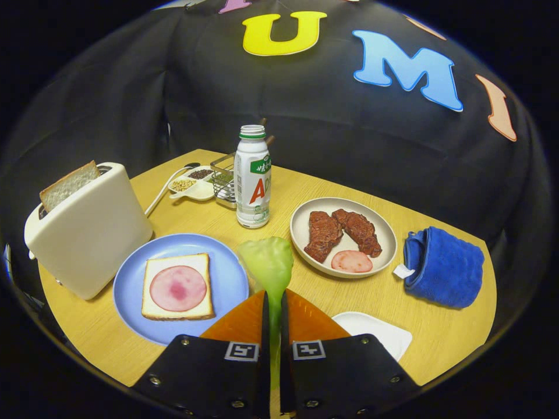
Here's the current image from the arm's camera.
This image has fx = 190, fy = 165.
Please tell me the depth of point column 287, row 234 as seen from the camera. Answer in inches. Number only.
14
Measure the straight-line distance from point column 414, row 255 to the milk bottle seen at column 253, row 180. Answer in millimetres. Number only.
325
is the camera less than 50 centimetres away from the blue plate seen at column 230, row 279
Yes.
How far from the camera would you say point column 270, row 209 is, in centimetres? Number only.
41
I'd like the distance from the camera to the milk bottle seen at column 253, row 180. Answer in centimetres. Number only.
29
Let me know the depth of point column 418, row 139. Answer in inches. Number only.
15
